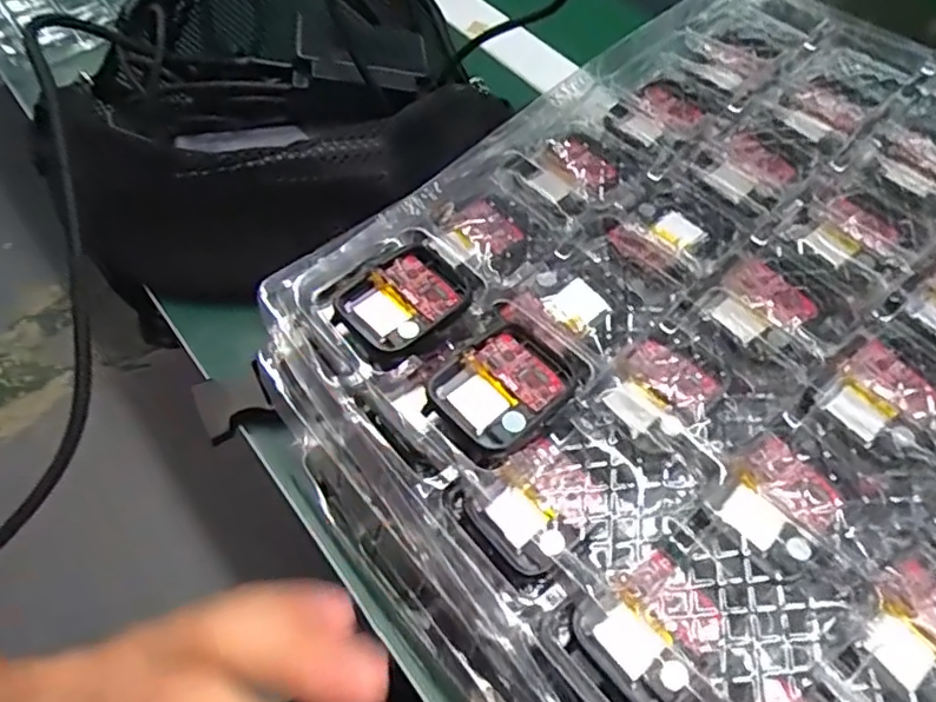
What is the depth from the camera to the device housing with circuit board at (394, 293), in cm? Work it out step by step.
Edge pixels: (348, 331), (443, 261)
Real size across the view: about 4.3 cm
Size in pixels = sqrt((443 - 348)^2 + (331 - 261)^2) = 118 px
Focal length: about 690 px
Distance from the camera = focal length * real size / size in pixels = 690 * 4.3 / 118 = 25.1 cm
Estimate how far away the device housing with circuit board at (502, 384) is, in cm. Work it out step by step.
Edge pixels: (546, 344), (453, 440)
Real size across the view: about 4.4 cm
Size in pixels = sqrt((546 - 453)^2 + (440 - 344)^2) = 134 px
Distance from the camera = focal length * real size / size in pixels = 690 * 4.4 / 134 = 22.7 cm
